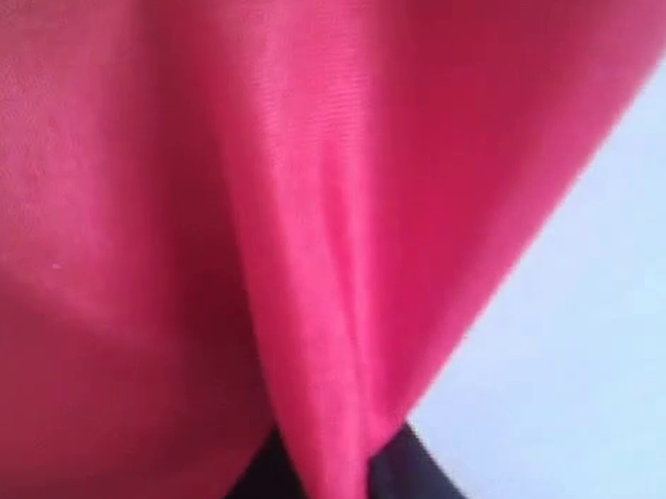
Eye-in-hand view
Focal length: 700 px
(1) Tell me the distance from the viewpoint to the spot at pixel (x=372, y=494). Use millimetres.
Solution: 83
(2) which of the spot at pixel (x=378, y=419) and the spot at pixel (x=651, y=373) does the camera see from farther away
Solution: spot at pixel (x=651, y=373)
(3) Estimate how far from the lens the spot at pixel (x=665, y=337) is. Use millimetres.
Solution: 121
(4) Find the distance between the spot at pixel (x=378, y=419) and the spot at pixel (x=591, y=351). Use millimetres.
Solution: 44
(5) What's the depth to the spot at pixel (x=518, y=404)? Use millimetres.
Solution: 126
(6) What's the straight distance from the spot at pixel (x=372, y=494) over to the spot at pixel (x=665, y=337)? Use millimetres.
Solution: 66
